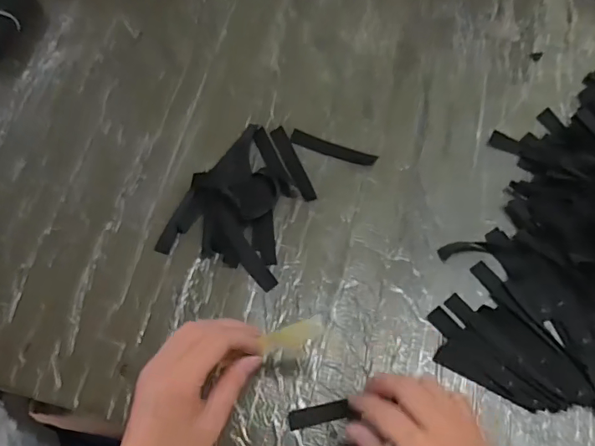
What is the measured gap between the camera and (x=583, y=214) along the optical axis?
17.66 inches

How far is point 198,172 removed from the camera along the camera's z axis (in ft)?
1.61

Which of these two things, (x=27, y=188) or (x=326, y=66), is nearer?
(x=27, y=188)

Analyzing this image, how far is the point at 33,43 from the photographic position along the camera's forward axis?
0.58 m

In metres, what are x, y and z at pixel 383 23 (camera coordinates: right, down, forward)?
(0.097, -0.225, 0.594)

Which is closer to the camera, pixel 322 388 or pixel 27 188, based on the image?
pixel 322 388

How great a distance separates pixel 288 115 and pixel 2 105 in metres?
0.31

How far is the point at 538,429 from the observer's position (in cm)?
38.7

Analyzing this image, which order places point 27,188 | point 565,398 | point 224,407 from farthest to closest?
point 27,188, point 565,398, point 224,407

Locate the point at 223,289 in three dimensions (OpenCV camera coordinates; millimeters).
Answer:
(-68, 62, 446)

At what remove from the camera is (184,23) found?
1.943 feet

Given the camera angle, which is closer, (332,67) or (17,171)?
(17,171)

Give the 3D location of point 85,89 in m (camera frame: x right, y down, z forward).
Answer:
(-0.237, -0.146, 0.557)

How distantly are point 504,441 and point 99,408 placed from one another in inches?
12.98

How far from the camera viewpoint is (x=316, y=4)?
2.004 ft

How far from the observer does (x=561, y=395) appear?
0.39 meters

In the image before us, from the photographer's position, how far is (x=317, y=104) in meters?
0.54

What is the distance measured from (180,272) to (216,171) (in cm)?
11.1

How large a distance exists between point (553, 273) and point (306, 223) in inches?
8.71

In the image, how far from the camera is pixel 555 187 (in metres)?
0.47

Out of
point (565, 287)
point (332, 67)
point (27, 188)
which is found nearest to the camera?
point (565, 287)

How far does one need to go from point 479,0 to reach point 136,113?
1.359ft

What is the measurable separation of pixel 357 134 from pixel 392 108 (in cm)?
4.8
